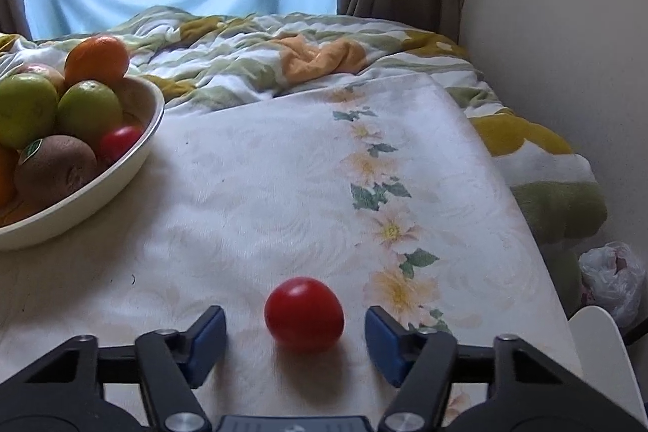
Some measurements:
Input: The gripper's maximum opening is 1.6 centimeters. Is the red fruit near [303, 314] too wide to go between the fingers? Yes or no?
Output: yes
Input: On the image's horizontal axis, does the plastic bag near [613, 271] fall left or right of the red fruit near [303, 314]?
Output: right
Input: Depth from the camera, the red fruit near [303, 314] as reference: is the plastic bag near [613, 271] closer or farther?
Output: farther
